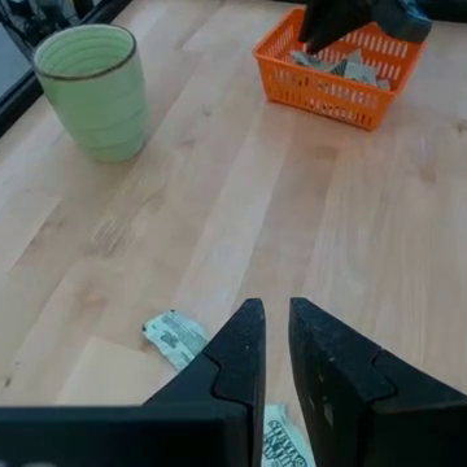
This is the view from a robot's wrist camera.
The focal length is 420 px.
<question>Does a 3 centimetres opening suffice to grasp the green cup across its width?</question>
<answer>No</answer>
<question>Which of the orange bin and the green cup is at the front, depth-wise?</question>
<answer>green cup</answer>
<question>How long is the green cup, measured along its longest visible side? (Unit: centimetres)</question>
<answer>12</answer>
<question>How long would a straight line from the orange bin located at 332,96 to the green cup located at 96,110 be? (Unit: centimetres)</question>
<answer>22</answer>
